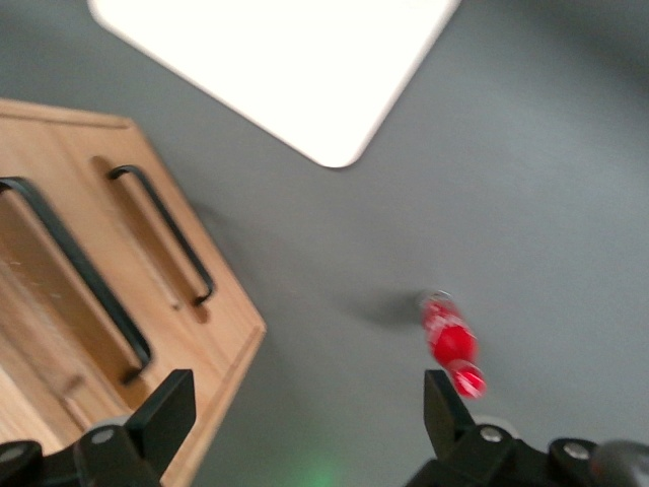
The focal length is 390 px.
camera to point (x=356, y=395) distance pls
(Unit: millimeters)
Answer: Somewhere near 601 millimeters.
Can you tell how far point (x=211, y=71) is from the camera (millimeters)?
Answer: Roughly 493 millimeters.
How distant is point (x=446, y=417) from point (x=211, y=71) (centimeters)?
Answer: Looks like 50.4 centimeters.
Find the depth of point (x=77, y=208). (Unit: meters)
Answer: Around 0.344 meters.
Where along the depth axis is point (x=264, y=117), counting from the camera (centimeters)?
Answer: 50.3 centimeters, roughly.
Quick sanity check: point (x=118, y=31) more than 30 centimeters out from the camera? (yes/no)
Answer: yes
